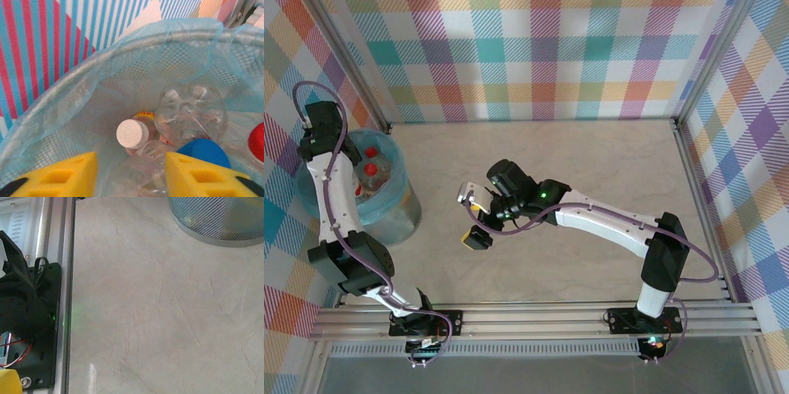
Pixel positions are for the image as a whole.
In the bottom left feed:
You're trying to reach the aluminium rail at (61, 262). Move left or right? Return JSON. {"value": "left"}
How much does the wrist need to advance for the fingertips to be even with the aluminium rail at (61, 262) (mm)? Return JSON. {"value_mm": 335}
